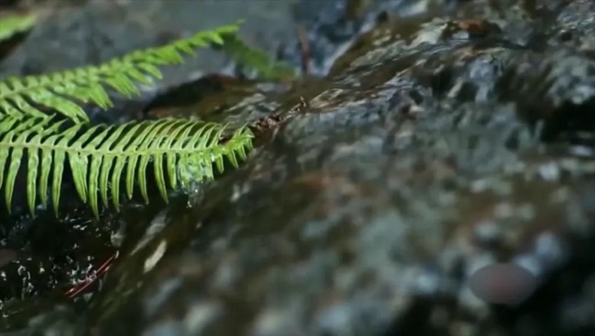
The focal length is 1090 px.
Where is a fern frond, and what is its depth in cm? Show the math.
Location: (255, 58)
Edge pixels: (223, 42), (293, 77)
Apparent size = √((293 − 223)² + (77 − 42)²) = 78 px
Real size ≈ 6.5 cm
Distance = focal length × real size ÷ apparent size = 1090 × 6.5 ÷ 78 = 90.8 cm
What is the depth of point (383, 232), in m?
0.553
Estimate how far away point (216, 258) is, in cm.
57.7
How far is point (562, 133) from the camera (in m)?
0.594
